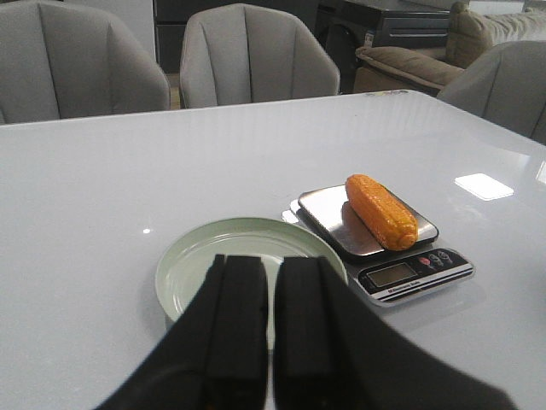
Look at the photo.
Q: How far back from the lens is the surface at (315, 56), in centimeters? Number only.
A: 123.1
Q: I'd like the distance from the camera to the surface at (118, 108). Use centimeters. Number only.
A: 107.3
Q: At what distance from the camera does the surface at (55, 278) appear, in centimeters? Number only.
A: 44.5
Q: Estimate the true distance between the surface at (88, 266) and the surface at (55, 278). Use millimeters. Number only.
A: 33
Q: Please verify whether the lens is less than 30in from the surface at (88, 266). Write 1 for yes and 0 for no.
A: 1
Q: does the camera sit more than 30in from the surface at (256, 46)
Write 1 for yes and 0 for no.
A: 1
